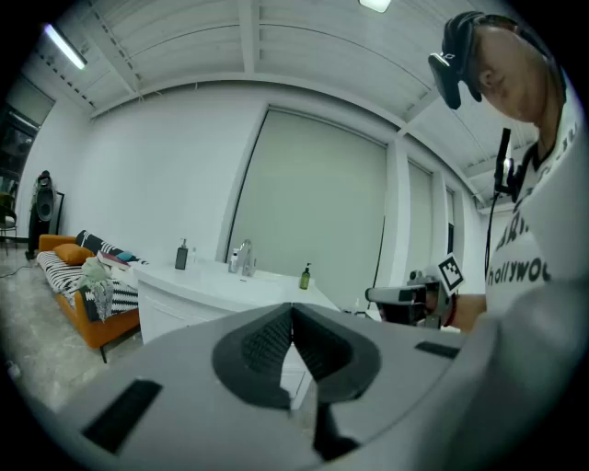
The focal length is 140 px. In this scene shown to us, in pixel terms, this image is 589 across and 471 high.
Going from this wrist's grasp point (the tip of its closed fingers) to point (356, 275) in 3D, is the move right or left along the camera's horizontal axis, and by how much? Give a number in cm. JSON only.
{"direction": "right", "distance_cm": 65.2}

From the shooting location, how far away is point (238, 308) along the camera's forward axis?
19.91 inches

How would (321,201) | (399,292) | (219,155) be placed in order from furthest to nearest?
1. (321,201)
2. (219,155)
3. (399,292)

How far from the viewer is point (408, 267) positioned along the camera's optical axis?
4.787 feet

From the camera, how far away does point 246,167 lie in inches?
48.10

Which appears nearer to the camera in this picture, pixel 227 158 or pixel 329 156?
pixel 227 158

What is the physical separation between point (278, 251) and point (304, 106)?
171.9 cm

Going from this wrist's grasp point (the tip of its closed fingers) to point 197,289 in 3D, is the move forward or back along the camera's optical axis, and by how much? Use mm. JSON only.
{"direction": "forward", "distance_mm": 394}

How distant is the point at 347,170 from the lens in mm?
1424

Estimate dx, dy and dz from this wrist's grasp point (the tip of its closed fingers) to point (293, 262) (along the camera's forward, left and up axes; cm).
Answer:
(114.2, 1.5, -20.2)

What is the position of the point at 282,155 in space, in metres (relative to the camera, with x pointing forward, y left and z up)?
(1.307, 0.121, 0.810)

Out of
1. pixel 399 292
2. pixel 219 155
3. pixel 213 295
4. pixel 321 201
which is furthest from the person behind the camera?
pixel 321 201

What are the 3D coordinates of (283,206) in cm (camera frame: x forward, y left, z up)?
(127.2, 9.3, 26.4)

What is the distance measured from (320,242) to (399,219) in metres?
0.949

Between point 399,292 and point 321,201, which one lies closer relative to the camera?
point 399,292

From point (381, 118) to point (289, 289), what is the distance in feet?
7.791

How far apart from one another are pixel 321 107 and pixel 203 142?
1362mm

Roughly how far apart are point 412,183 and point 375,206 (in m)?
0.901

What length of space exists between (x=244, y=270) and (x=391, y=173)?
6.501 feet

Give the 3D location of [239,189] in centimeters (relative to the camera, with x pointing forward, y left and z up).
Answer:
(120.4, 50.1, 42.5)

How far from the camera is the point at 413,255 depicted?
1.493 metres

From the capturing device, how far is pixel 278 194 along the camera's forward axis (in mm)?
1272

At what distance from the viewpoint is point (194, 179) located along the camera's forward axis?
3.192 feet

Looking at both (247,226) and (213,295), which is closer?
(213,295)

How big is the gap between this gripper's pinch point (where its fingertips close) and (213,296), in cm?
54.7

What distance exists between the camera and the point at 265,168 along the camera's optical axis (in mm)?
1270

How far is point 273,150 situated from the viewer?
1298 millimetres
